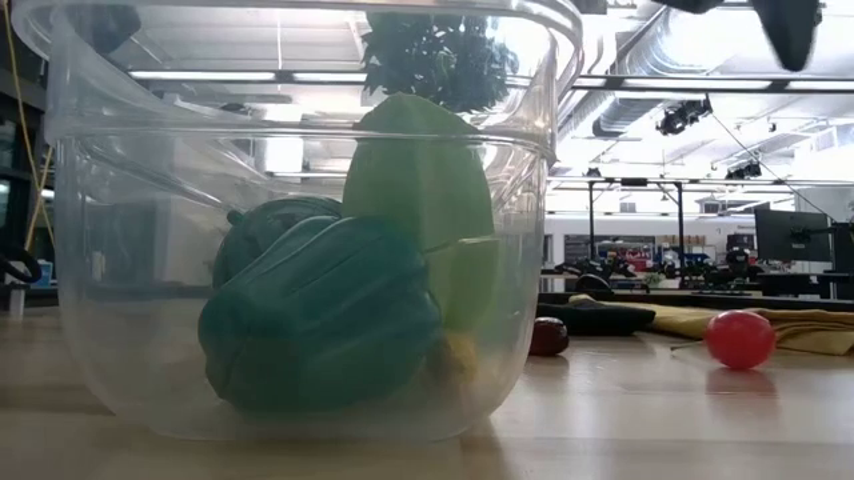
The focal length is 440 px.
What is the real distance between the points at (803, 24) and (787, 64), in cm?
2.2
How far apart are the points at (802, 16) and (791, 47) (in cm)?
2.0
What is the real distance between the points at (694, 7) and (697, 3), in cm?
0.4
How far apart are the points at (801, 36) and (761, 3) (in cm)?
2.4
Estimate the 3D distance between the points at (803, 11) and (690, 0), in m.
0.09
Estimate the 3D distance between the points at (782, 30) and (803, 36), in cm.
1.2
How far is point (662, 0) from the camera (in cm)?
27.5
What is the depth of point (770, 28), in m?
0.21
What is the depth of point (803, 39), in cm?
20.3
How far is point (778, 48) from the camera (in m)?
0.20
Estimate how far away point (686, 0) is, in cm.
27.5
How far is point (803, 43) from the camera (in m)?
0.20
